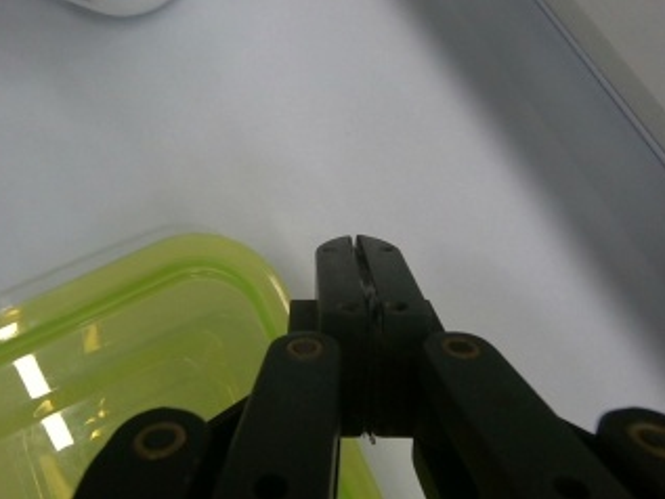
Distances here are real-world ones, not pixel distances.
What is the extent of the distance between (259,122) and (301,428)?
127mm

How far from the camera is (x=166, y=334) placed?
0.15 metres

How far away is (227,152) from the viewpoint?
0.521 ft

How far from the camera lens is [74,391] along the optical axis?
0.14 m

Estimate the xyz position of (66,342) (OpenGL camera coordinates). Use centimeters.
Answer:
(-8.9, -3.1, -14.8)

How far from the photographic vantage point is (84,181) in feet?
0.51

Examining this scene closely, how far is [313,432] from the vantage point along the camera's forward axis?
5.5cm

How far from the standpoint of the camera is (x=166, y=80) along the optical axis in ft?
0.53

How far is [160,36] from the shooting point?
16.5 cm

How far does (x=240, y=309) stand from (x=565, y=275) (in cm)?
10.9

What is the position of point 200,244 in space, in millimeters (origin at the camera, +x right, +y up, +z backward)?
(-45, 2, -153)

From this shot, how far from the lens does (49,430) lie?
0.14 metres

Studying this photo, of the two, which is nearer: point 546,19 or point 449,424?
point 449,424

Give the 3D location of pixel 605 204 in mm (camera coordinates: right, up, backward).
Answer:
(94, 15, -159)

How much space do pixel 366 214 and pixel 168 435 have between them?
0.369ft

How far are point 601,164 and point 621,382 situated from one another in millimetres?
74

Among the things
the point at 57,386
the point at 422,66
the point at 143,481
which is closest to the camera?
the point at 143,481

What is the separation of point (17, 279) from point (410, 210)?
0.443 ft

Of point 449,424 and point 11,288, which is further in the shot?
point 11,288

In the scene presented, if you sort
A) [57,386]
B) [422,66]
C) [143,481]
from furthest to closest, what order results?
[422,66]
[57,386]
[143,481]

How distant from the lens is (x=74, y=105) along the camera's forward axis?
0.523ft

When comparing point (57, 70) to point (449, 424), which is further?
point (57, 70)

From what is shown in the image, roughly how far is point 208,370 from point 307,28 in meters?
0.13
